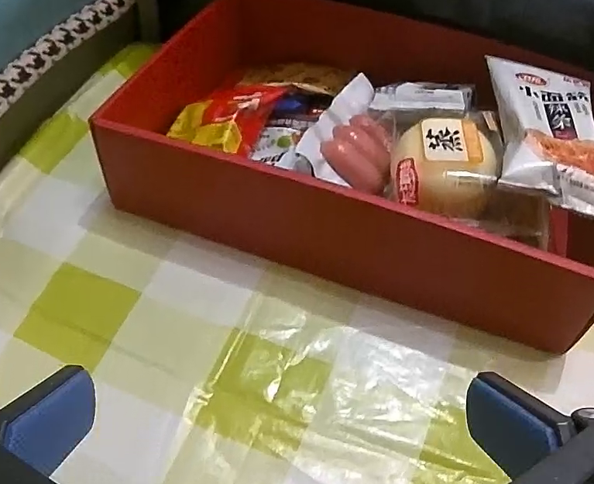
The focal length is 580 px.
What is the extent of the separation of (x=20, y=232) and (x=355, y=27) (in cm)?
26.9

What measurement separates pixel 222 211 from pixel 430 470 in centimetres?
17.1

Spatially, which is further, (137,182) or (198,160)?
(137,182)

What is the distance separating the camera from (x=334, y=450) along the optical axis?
0.864 ft

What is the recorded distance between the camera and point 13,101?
1.125ft

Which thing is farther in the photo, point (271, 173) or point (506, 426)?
point (271, 173)

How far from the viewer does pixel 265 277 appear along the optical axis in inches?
12.64

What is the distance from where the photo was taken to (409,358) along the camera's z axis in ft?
0.962

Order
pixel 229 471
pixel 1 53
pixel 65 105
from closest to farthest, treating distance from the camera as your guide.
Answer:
1. pixel 229 471
2. pixel 1 53
3. pixel 65 105

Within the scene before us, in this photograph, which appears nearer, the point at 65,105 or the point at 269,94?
the point at 269,94

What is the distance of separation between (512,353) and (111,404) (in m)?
0.211

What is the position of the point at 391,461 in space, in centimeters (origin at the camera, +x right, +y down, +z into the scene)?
(4.5, 10.4, 26.0)

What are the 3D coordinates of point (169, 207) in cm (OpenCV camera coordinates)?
(-7.3, -2.0, 32.6)

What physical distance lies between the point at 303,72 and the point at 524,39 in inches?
6.32

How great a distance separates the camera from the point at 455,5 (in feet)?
1.182

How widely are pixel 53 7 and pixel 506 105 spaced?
0.297m

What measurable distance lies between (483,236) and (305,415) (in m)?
0.120

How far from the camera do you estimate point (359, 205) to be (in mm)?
269

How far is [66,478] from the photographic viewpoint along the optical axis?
0.247m

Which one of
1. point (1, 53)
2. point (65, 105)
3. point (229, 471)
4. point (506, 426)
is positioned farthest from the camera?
point (65, 105)

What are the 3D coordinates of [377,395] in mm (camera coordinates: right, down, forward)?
(40, 76, 281)

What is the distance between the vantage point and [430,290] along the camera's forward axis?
0.962 ft

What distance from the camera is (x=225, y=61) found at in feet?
1.391
